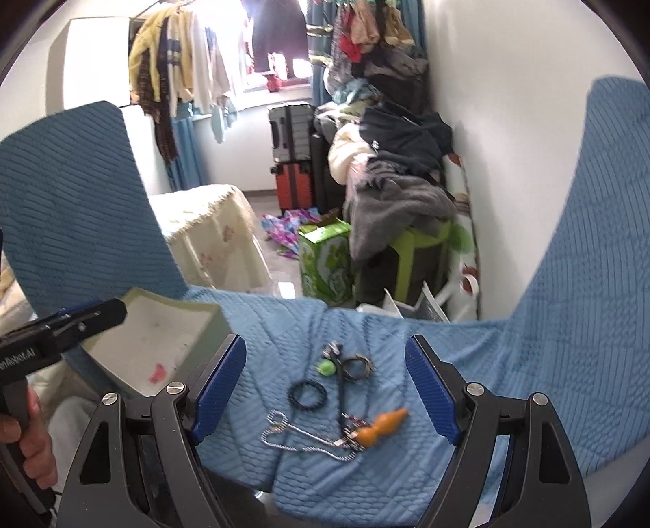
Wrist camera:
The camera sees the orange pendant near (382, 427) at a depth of 260mm.
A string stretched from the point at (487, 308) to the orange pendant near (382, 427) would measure 555mm.
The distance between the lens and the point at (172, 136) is 1371mm.
